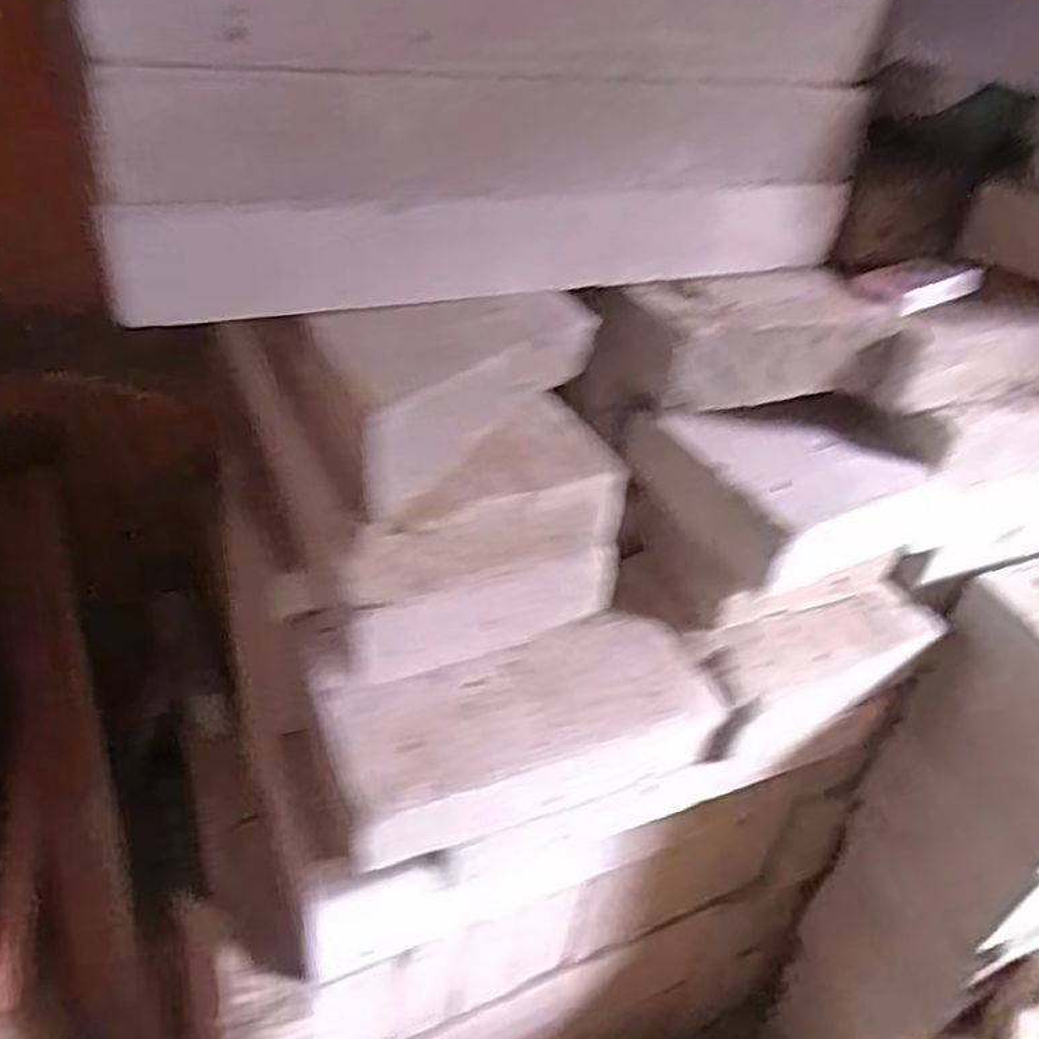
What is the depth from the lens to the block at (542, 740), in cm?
69.8
